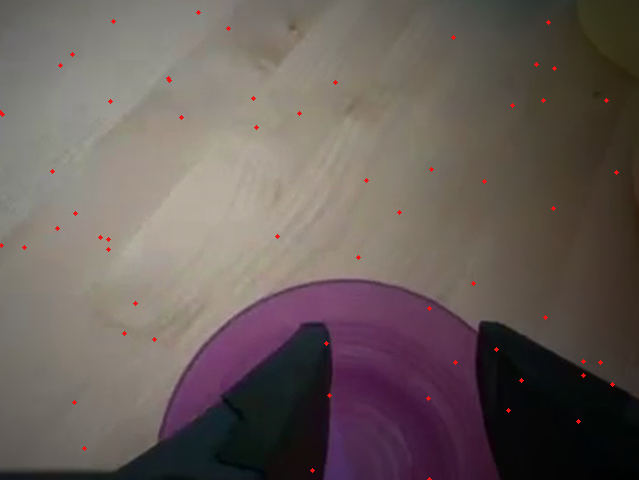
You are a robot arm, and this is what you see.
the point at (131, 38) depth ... 315mm.
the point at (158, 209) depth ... 266mm.
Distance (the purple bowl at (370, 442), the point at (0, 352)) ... 145mm.
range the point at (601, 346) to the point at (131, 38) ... 279mm.
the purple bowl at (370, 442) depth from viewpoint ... 222mm.
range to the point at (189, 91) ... 301mm.
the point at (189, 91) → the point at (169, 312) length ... 120mm.
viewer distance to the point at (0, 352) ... 229mm.
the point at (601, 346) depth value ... 252mm.
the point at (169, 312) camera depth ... 242mm.
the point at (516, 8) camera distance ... 361mm.
